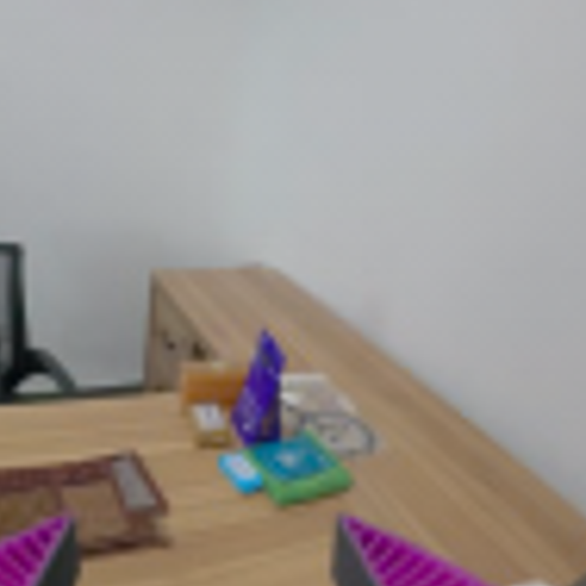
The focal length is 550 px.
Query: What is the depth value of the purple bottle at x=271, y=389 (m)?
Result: 0.909 m.
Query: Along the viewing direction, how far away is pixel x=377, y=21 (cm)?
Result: 147.1 cm.
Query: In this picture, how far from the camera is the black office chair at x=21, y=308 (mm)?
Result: 1372 mm.
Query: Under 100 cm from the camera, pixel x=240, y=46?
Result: No.
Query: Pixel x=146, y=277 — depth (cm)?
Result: 216.9 cm.
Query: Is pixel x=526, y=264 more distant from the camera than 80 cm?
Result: Yes.
